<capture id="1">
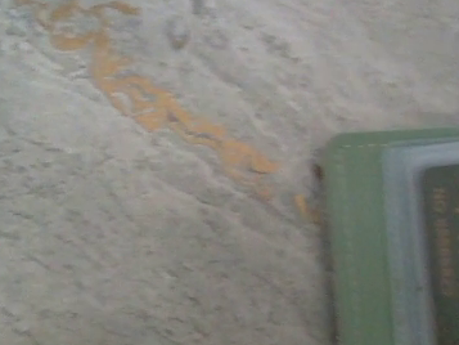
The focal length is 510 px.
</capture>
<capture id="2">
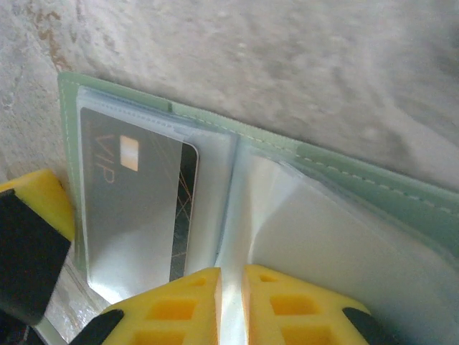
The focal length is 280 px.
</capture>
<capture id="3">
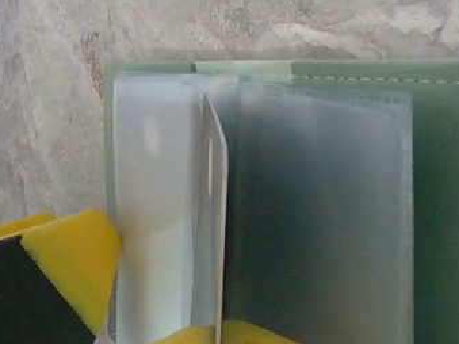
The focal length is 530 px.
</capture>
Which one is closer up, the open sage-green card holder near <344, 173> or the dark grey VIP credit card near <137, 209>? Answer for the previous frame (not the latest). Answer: open sage-green card holder
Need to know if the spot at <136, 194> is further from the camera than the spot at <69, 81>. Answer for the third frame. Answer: nope
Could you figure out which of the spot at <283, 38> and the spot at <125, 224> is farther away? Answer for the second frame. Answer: spot at <125, 224>
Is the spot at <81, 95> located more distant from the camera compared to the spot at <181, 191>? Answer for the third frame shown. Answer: yep
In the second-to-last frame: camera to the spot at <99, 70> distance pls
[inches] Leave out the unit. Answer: 4.4
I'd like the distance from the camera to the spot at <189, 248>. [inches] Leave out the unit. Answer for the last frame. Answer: 5.6
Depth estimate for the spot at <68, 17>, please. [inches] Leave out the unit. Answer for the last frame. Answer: 10.5
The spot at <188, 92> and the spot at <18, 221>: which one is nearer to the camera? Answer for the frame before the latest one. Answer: spot at <188, 92>
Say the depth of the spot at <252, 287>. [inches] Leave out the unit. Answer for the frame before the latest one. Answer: 3.0
